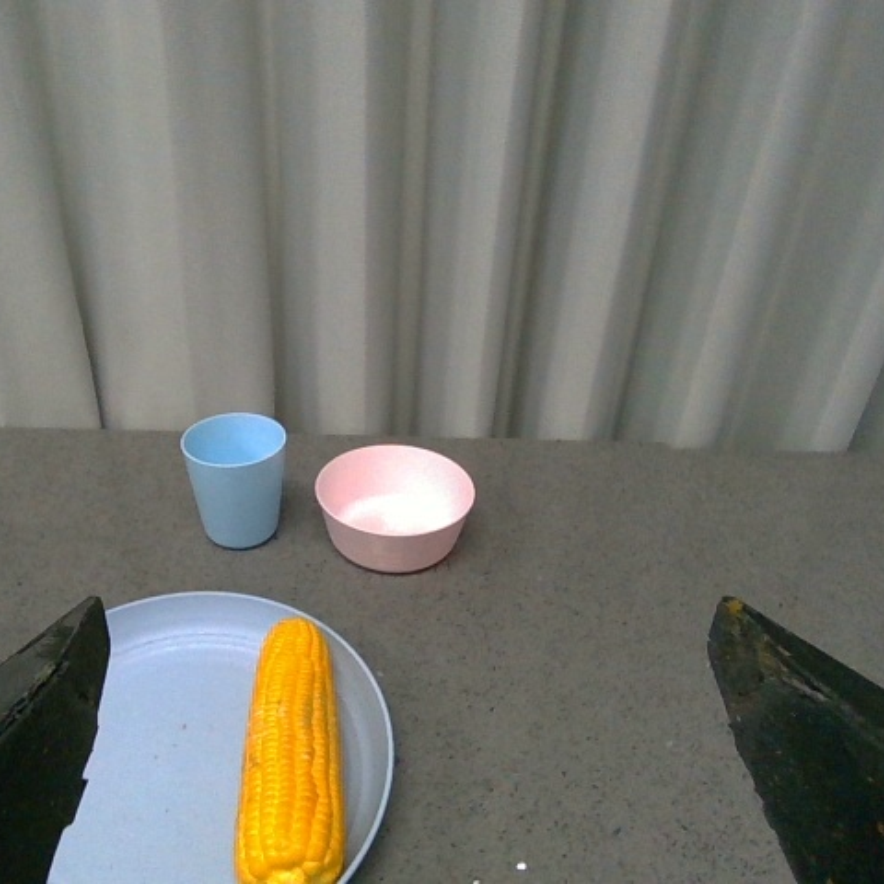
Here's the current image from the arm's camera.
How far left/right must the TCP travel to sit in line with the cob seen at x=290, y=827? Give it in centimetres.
left by 2.7
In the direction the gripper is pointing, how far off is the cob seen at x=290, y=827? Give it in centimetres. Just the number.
11.1
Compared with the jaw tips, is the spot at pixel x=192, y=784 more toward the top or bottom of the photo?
bottom
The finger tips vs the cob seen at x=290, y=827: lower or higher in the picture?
higher
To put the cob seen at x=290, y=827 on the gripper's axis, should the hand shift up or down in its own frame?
down
